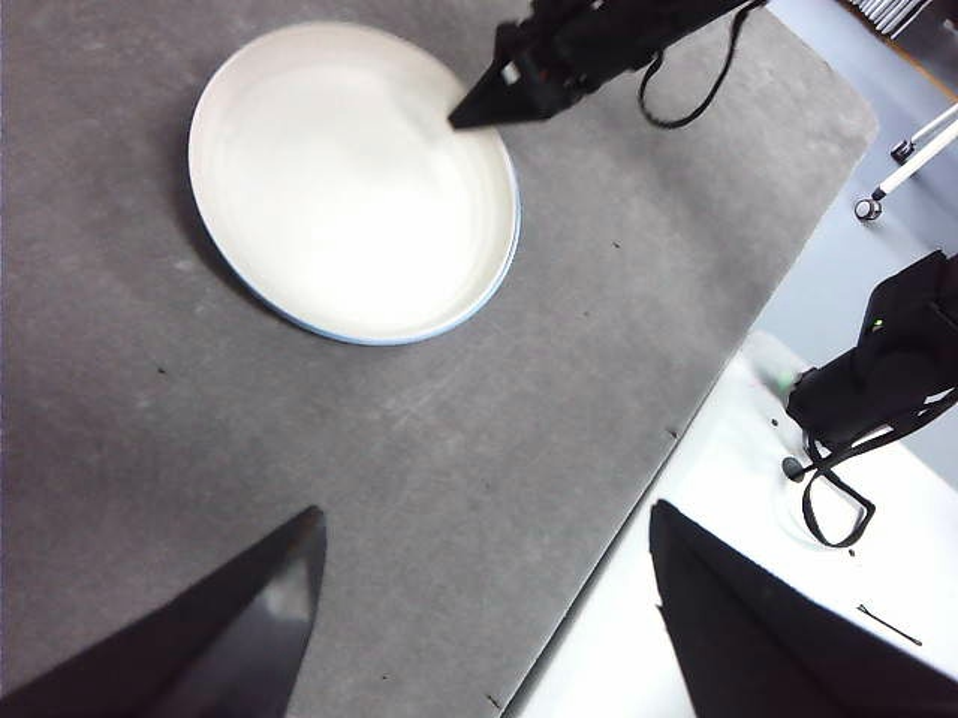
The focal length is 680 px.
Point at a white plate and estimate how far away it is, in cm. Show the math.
Location: (346, 180)
Opposite edges: (249, 44), (455, 325)
Size in pixels = sqrt((455 - 249)^2 + (325 - 44)^2) = 348 px
Actual size ≈ 23.5 cm
Distance = focal length * actual size / size in pixels = 680 * 23.5 / 348 = 45.9 cm
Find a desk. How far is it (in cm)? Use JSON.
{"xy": [451, 450], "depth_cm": 41.2}
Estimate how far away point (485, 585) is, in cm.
38.2
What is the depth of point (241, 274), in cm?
39.0
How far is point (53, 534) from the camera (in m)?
0.312
